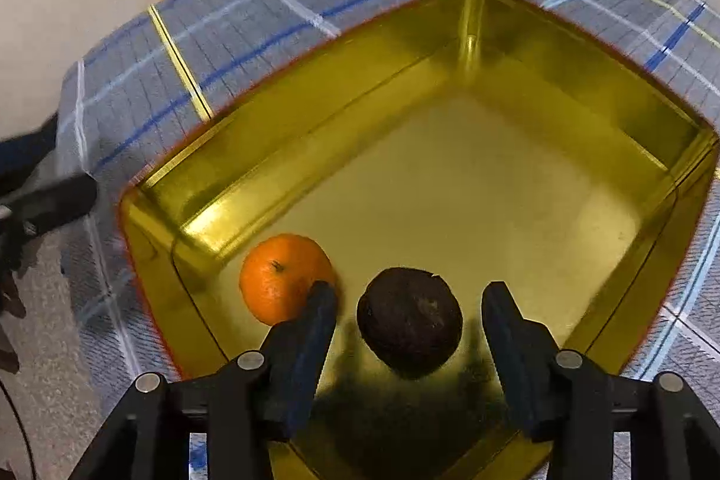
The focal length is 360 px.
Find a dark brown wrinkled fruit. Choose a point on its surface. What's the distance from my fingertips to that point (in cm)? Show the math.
Where the fingertips would meet: at (409, 296), depth ≈ 12.9 cm
Dark brown wrinkled fruit: at (408, 311), depth ≈ 11.8 cm
Forward = object depth - fingertip depth = 11.8 - 12.9 = -1.1 cm
Right of the fingertips ≈ 0.0 cm
Down from the fingertips ≈ 0.2 cm
Total distance = sqrt(forward^2 + right^2 + down^2) = sqrt((-1.1)^2 + 0.0^2 + 0.2^2) = 1.1 cm
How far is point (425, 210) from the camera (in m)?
0.168
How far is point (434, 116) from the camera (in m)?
0.197
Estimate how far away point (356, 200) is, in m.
0.171
